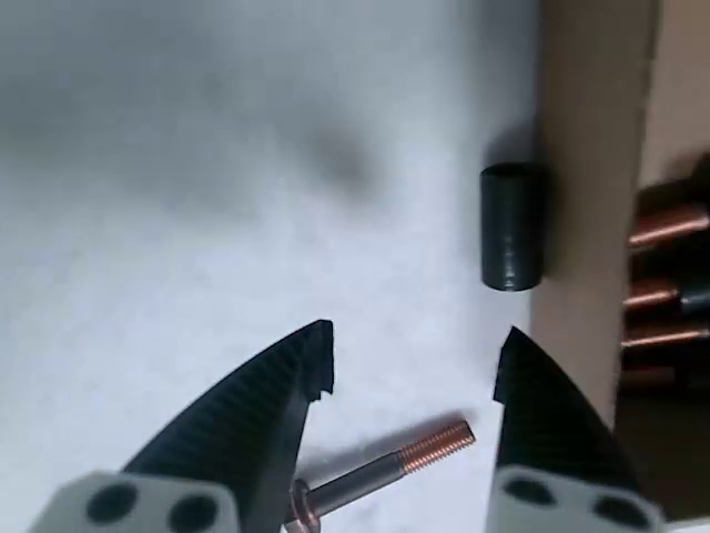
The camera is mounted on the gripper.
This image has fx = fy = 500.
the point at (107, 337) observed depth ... 6.4 inches.
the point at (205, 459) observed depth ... 3.3 inches.
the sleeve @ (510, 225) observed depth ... 5.7 inches.
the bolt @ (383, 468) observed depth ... 7.2 inches.
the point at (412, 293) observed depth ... 6.5 inches.
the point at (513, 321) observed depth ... 6.8 inches.
